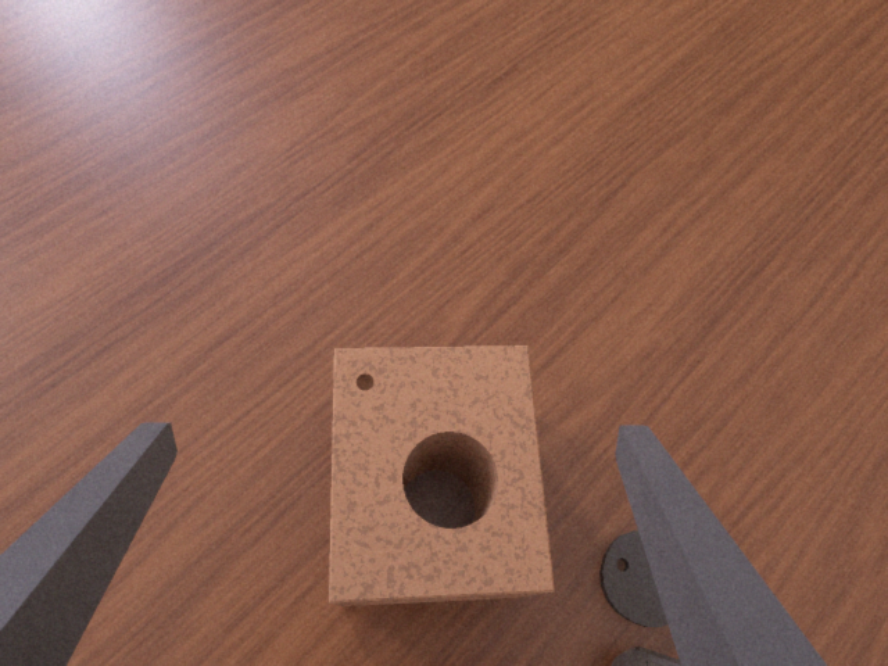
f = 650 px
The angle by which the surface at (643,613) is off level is 0 degrees.
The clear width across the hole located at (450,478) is 25 mm.
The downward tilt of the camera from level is 66 degrees.
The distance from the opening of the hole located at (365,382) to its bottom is 3 mm.
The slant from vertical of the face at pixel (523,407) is 90 degrees.
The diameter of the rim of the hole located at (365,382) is 5 mm.
